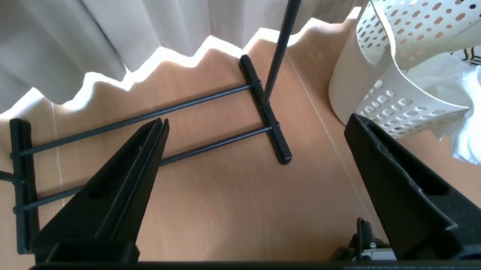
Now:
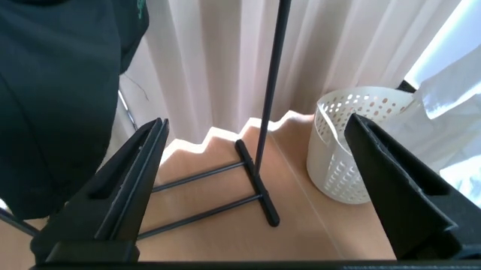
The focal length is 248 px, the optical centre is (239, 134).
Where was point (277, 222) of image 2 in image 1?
[288, 159]
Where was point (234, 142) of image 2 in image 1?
[237, 59]
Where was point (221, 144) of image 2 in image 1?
[220, 59]
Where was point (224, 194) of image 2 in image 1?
[225, 125]
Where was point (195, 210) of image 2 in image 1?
[189, 143]
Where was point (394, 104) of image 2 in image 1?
[473, 6]
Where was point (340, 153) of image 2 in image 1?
[393, 78]
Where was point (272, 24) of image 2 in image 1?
out of view
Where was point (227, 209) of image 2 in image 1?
[228, 143]
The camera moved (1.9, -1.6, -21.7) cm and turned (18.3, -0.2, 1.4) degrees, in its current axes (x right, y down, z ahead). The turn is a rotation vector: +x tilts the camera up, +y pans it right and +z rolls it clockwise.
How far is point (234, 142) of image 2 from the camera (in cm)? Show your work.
Match in image 1: (237, 59)
Lens distortion: small
Corrected for the turn = (237, 59) rotated by (-18.3, 0.2, -1.4) degrees = (237, 140)
Disparity in x = 237 - 234 = 3 px, too small to triangulate
Depth ≈ 116.5 cm
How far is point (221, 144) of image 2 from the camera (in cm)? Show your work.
Match in image 1: (220, 59)
Lens distortion: small
Corrected for the turn = (220, 59) rotated by (-18.3, 0.2, -1.4) degrees = (221, 141)
Disparity in y = 141 - 144 = -3 px, too small to triangulate
Depth ≈ 115.8 cm
